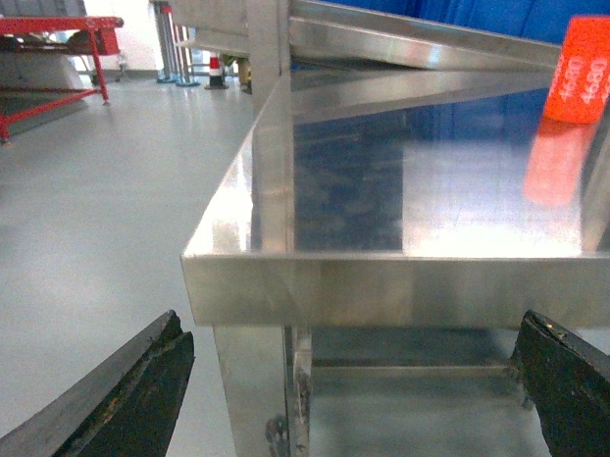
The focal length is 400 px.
The depth of the marker at (583, 68) is 0.338 meters.
Seen from the camera, the spot at (509, 30) lies at a depth of 0.707 meters.
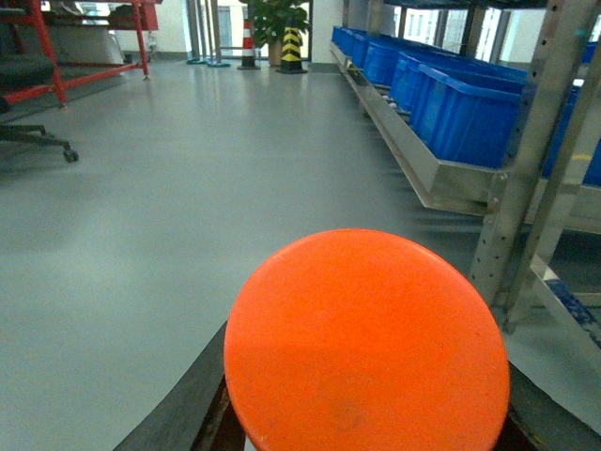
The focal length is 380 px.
The depth of the spot at (488, 190) is 0.818 meters.
Seen from the camera, the spot at (486, 215) lies at a depth of 0.824 meters.
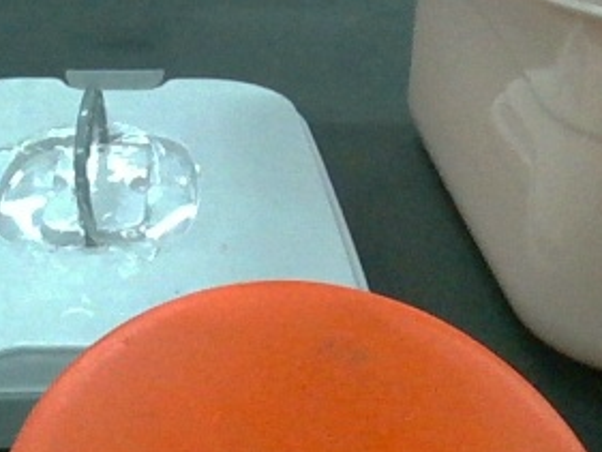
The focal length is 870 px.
The depth of the spot at (185, 7) is 0.845 meters.
Seen from the camera, the spot at (337, 219) lies at a depth of 0.425 meters.
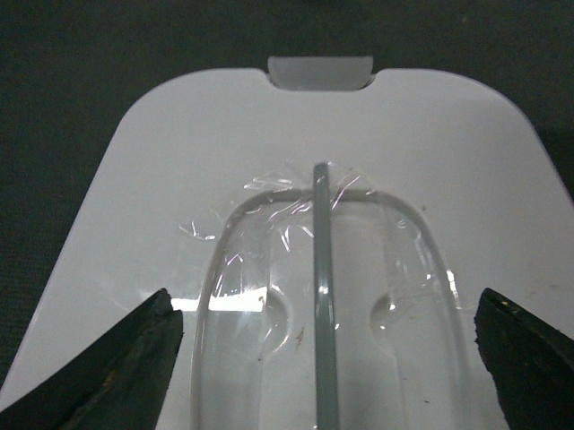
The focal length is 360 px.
The depth of the spot at (449, 289) is 0.135 meters.
Seen from the camera, the spot at (26, 383) lies at a depth of 0.122 meters.
